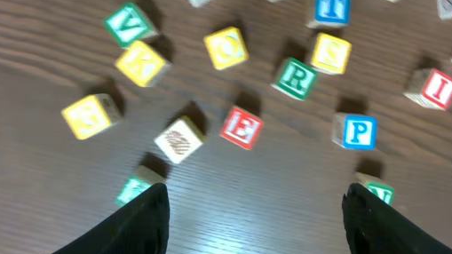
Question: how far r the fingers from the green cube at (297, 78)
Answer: The gap is 178 millimeters.

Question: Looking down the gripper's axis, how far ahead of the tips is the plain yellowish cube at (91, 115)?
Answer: That'd be 144 millimeters.

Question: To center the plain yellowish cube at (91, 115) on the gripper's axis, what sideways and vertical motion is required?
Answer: Move 140 millimeters left and 50 millimeters down.

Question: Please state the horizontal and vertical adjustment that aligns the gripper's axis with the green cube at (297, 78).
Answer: Move 39 millimeters right and 27 millimeters down.

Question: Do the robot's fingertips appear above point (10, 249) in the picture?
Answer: Yes.

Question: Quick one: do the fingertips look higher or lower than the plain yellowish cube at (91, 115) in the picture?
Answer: The fingertips are lower in the picture.

